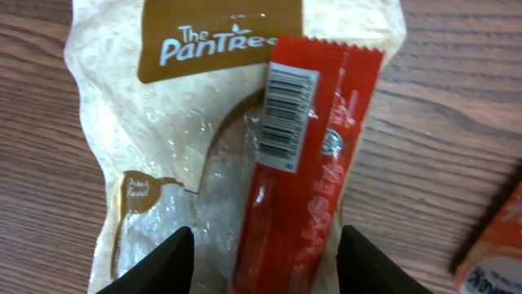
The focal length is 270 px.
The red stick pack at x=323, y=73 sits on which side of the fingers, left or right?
right
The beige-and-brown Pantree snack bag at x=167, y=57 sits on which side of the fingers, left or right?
left
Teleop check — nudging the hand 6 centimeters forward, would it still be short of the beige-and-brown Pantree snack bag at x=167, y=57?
no
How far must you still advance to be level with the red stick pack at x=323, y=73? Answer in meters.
0.013
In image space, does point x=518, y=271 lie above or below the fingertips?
below
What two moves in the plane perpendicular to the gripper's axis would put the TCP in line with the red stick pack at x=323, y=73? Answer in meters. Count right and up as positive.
0.020, 0.057
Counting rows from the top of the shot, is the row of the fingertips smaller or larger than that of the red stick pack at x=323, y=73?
larger
